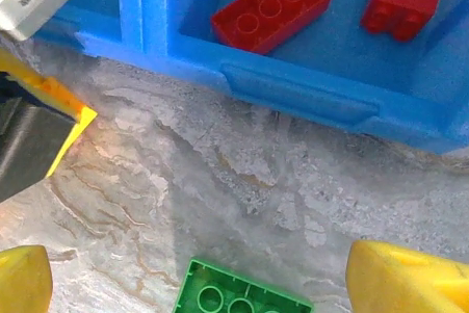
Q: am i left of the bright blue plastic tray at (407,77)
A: Yes.
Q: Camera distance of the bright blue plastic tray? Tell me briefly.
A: About 0.234 m from the camera.
